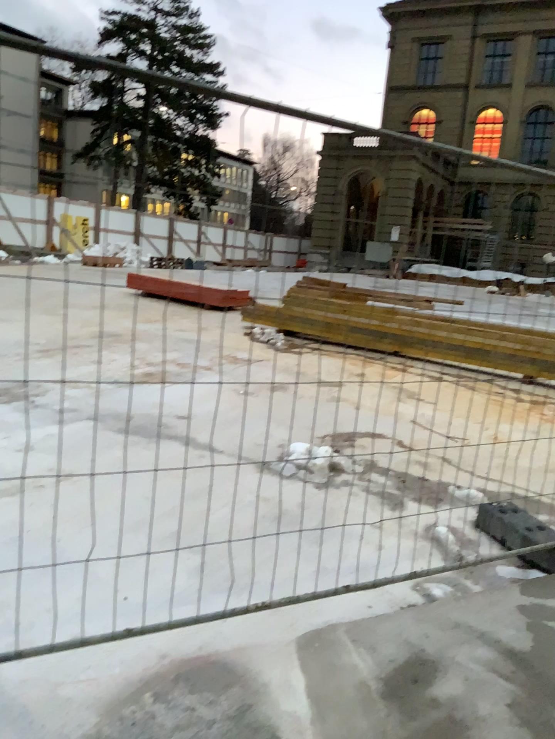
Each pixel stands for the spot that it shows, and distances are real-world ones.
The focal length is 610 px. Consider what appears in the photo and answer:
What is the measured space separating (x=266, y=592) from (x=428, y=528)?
4.33 ft

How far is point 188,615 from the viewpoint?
241 cm

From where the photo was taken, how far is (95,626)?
2.39m

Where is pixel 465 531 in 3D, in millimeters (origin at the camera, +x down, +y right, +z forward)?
(984, 1094, 3555)

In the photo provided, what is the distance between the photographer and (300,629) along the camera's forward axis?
8.16 ft

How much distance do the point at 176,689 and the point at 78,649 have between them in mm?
393

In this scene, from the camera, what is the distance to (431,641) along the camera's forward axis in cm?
247

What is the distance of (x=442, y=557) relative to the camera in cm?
322

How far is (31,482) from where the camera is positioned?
3.57 meters

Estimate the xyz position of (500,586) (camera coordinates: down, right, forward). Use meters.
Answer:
(1.08, 1.08, 2.96)

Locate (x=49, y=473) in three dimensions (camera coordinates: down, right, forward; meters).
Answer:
(0.67, -1.36, 3.69)

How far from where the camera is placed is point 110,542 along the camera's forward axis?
114 inches

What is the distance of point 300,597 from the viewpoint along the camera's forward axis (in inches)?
105

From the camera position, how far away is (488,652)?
242 centimetres
